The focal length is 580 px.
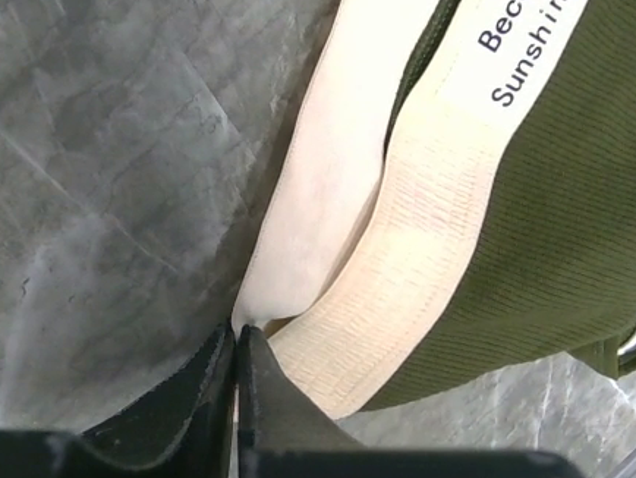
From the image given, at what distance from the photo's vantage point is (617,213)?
17.6 centimetres

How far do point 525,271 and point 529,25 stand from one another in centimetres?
6.7

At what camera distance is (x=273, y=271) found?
5.68 inches

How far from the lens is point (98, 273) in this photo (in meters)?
0.125

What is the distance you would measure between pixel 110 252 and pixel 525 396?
0.621 feet

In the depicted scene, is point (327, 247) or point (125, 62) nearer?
point (125, 62)

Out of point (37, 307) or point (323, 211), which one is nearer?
point (37, 307)

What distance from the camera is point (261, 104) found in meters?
0.130

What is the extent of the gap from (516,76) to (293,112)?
2.40 inches

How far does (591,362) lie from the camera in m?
0.243

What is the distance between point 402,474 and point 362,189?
0.117m

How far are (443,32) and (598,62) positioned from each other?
0.050 metres

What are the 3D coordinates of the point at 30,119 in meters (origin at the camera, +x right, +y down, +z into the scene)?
(-0.055, -0.023, 0.106)

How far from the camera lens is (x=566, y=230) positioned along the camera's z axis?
6.83 inches

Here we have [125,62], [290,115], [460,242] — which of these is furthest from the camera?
[460,242]

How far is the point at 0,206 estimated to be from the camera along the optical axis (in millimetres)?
108

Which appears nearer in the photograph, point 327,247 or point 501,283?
point 327,247

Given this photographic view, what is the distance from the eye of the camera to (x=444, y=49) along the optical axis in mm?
147

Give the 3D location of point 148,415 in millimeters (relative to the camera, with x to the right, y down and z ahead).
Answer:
(-25, 27, 83)

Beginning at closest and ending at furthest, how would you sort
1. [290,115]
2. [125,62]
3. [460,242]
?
[125,62] < [290,115] < [460,242]

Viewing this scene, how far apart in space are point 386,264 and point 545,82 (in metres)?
0.066

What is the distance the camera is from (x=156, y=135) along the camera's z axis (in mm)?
120

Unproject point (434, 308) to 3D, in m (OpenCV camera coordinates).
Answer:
(0.031, 0.019, 0.157)
